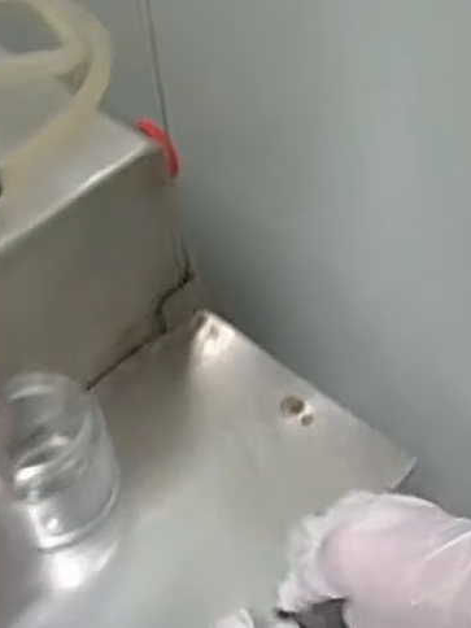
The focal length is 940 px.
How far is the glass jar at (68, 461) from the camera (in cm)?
47.6
